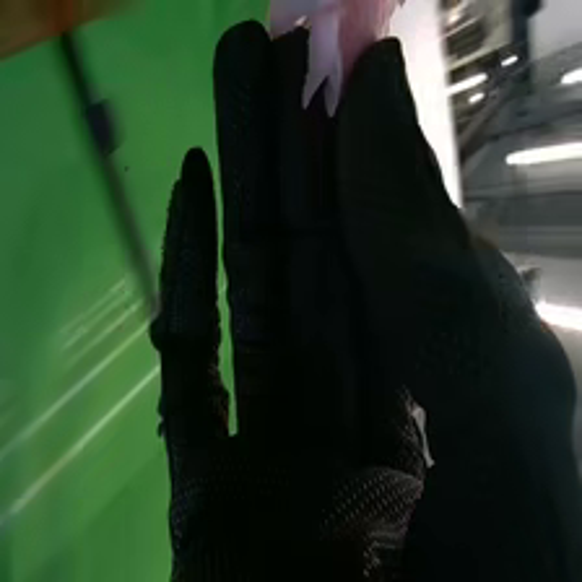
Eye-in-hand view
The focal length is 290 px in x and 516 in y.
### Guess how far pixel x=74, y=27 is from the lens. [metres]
0.309 m

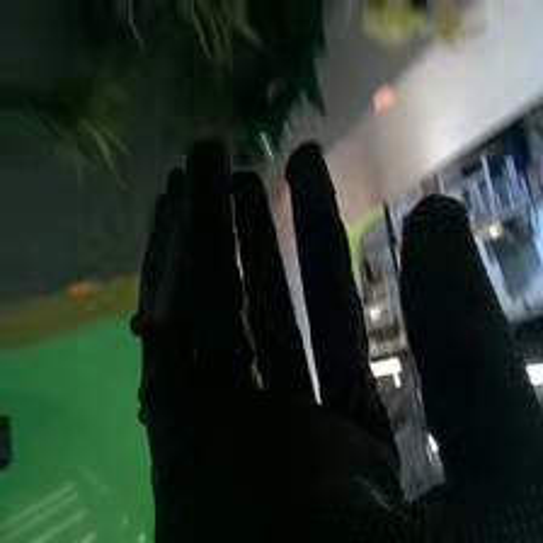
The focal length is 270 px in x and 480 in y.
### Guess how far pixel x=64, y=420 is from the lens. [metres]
0.345 m

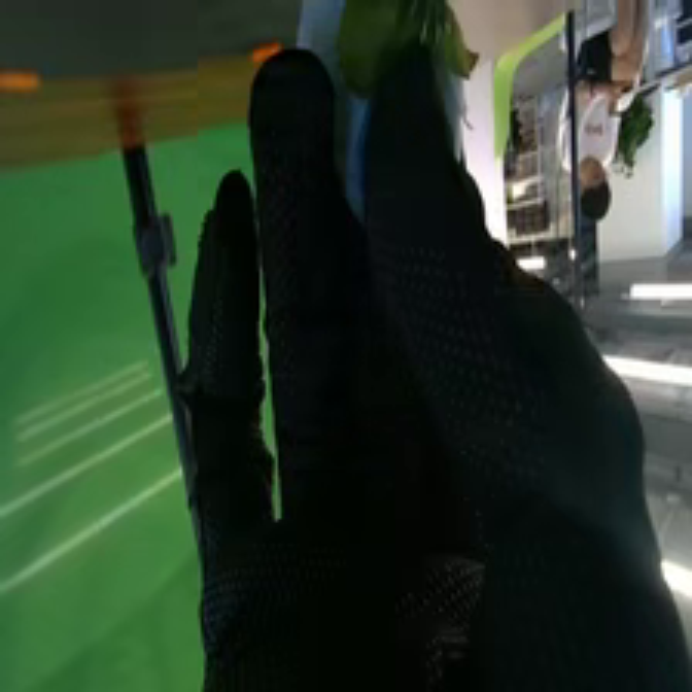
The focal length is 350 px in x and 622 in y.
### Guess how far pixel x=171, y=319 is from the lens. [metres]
0.371 m

